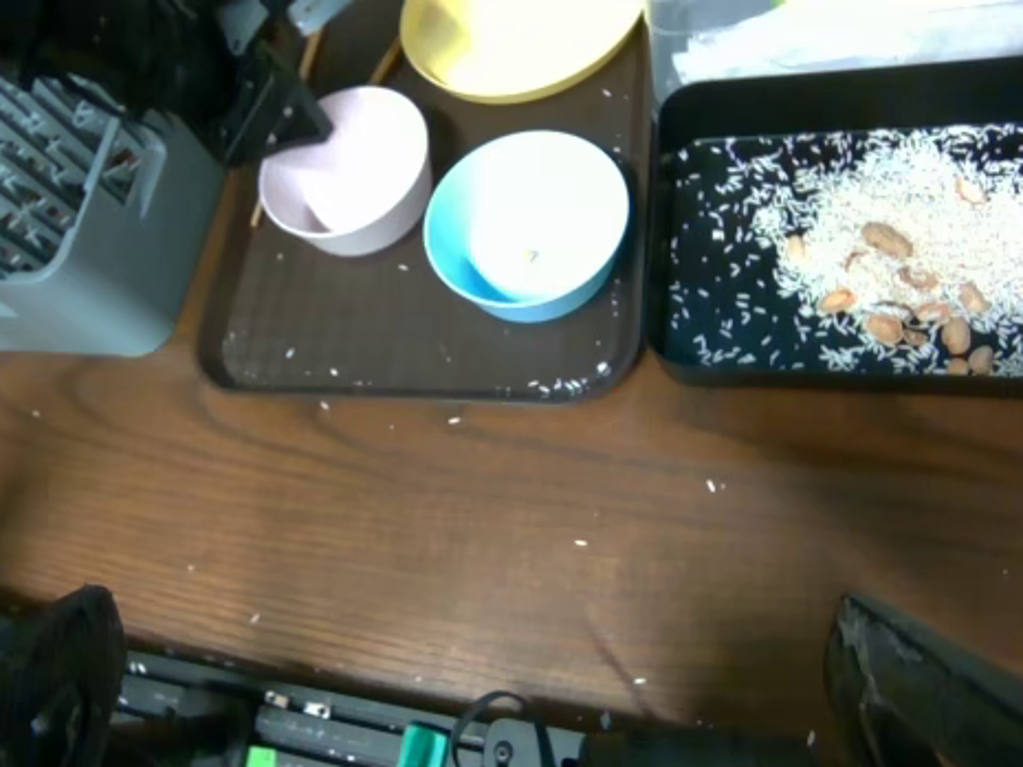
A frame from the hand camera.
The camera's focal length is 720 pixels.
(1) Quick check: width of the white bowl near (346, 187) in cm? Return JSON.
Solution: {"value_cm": 11.5}
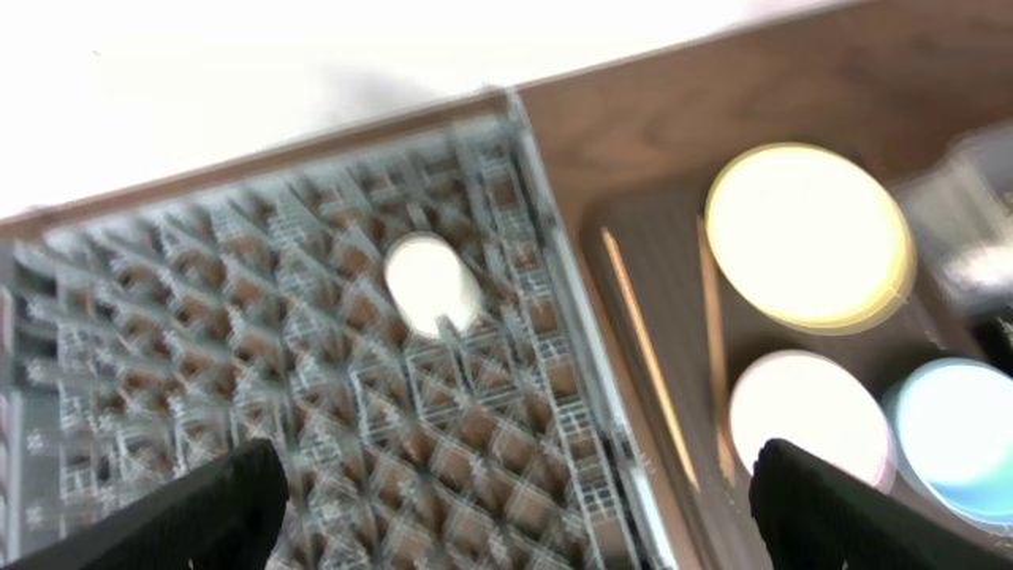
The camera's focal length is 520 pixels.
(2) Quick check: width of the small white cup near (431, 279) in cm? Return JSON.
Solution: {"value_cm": 6.0}
